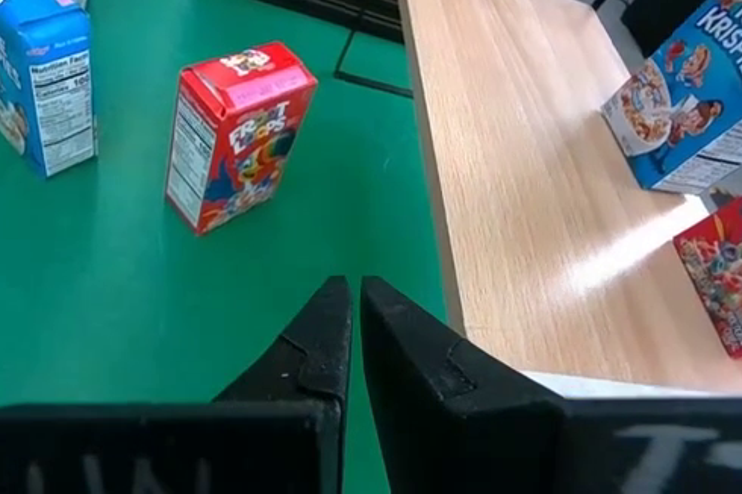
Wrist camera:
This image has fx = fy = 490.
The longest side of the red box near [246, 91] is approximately 13 cm.
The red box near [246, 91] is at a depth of 27 cm.
